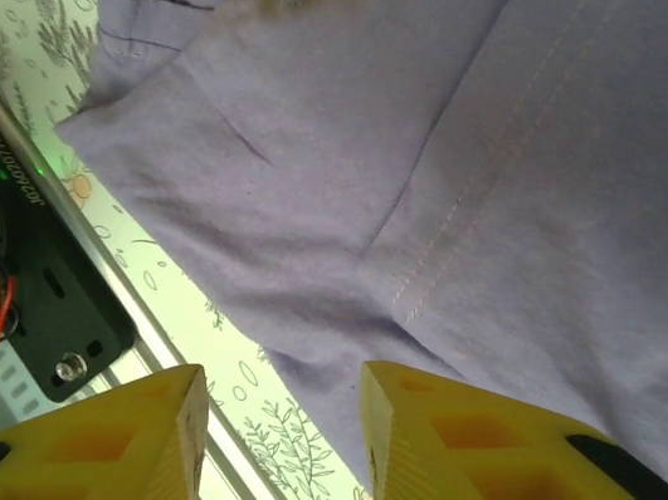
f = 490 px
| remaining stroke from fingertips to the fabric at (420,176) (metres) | 0.068 |
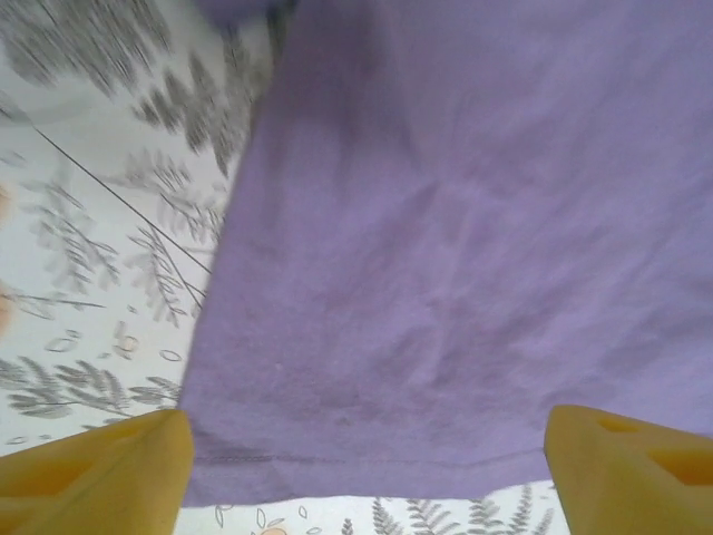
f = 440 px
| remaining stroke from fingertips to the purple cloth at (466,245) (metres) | 0.124 |
